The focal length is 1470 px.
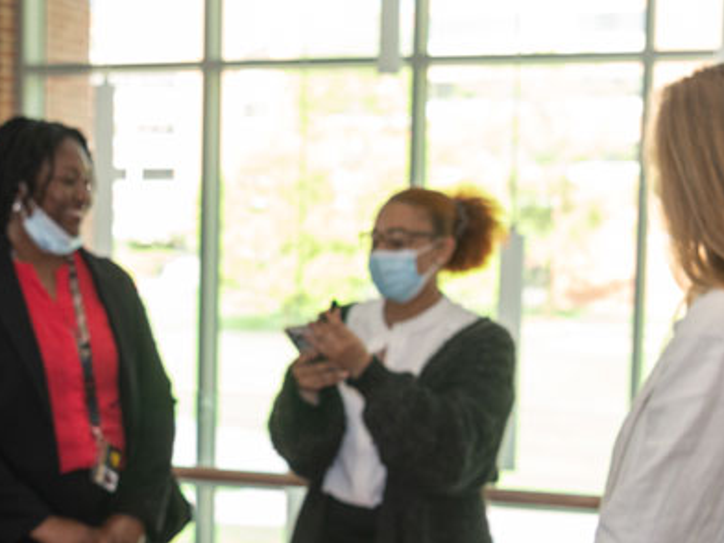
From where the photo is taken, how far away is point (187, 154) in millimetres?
8151

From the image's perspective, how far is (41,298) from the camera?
282cm

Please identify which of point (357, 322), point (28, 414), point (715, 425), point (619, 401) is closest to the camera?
point (715, 425)

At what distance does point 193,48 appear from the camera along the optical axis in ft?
26.9

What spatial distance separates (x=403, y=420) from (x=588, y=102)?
5.18 meters

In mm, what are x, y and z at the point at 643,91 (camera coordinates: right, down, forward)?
(1410, -906, 7726)

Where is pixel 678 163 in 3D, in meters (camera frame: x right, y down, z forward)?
(0.40, -0.14, 1.93)

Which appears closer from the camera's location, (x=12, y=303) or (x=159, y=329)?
(x=12, y=303)

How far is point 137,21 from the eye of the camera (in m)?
8.24

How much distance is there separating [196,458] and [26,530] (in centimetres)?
529

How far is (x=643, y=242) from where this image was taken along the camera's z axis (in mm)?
7675

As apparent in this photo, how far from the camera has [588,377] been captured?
770cm

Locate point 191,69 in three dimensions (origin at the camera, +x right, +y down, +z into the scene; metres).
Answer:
(-0.95, -1.12, 8.19)

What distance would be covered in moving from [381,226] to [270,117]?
5.06 meters

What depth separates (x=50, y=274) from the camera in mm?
2870

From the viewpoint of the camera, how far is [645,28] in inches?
303

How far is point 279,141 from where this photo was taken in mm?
8087

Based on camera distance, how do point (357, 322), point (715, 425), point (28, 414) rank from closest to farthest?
point (715, 425) < point (28, 414) < point (357, 322)

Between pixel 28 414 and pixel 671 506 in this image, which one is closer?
pixel 671 506

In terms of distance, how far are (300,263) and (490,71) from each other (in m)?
1.42

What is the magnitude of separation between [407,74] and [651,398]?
6.12 metres

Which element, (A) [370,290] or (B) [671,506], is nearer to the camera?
(B) [671,506]

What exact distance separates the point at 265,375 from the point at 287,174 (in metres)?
1.10
